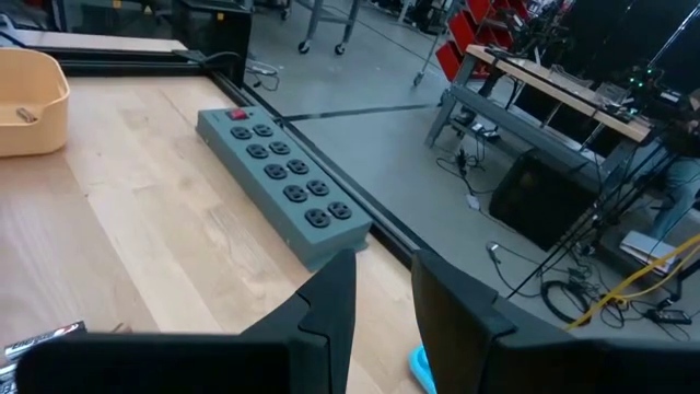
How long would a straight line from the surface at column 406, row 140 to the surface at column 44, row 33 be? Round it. 2.4 metres.
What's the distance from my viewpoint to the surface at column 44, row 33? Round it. 0.7 metres.
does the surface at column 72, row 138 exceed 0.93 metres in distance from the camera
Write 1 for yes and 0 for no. 0
